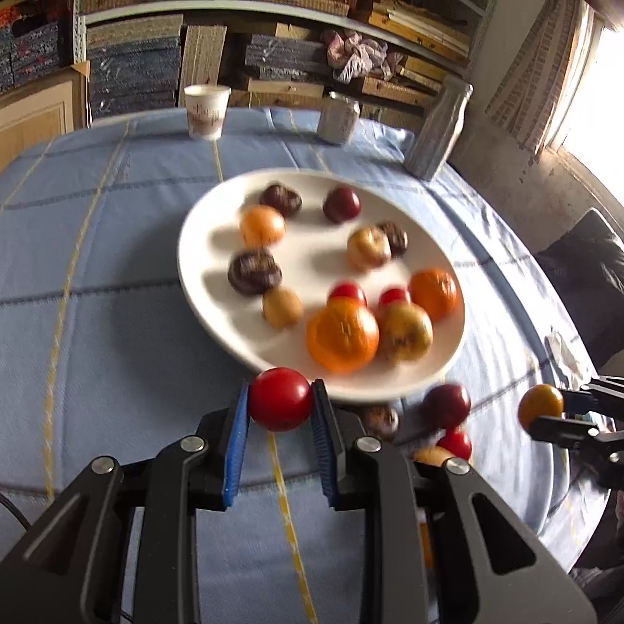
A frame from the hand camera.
Prompt: A rangefinder aimed at the cherry tomato near (x=279, y=395) accidentally measured the orange near (x=343, y=332) instead. Is the resulting reading for the cherry tomato near (x=279, y=395) too high or too low?
Response: too high

Prompt: Cutting a taut straight cable from the camera to each object, which object, the orange near (x=343, y=332) or the cherry tomato near (x=279, y=395), gets the longer cable?
Response: the orange

